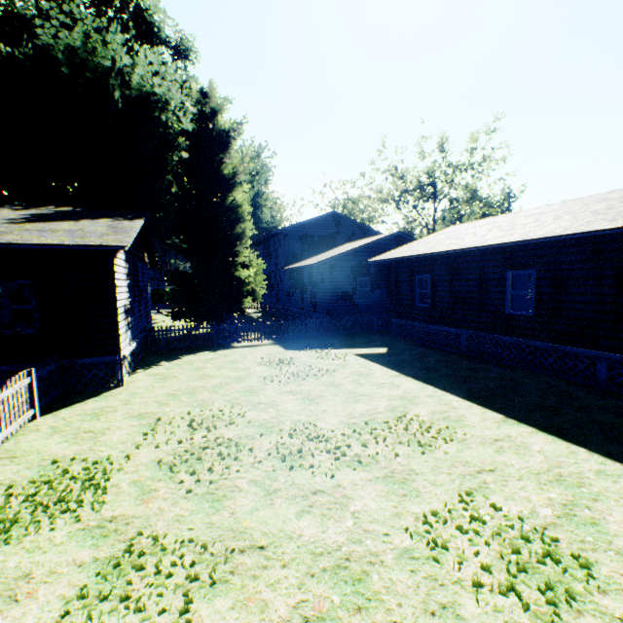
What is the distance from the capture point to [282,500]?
15.5ft

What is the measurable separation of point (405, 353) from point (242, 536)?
447 inches

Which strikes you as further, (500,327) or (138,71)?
(138,71)

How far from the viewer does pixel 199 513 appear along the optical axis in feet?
14.8

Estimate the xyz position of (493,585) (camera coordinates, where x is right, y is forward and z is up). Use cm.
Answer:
(195, 335, -295)

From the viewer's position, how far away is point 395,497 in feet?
15.5

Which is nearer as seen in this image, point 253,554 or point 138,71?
point 253,554

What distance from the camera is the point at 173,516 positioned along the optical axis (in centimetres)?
446

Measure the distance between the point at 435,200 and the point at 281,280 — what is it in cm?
2678

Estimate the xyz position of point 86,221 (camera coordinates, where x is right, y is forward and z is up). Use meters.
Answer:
(-8.18, 11.30, 3.27)

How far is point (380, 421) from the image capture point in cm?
737

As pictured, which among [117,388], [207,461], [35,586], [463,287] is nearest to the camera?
[35,586]

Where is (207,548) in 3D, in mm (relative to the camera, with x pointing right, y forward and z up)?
(-1288, 3871, -2946)

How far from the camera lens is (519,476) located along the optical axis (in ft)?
17.0

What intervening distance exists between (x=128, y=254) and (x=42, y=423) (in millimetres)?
7119

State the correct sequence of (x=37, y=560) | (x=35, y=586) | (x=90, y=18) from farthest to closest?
(x=90, y=18), (x=37, y=560), (x=35, y=586)

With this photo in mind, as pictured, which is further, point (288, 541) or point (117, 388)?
point (117, 388)

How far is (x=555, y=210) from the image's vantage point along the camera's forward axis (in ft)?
41.9

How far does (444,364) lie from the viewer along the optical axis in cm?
1219

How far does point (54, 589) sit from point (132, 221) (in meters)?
11.8

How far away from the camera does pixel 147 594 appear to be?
3338 millimetres

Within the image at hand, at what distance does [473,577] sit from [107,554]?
4330 mm

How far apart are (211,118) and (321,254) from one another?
12067mm
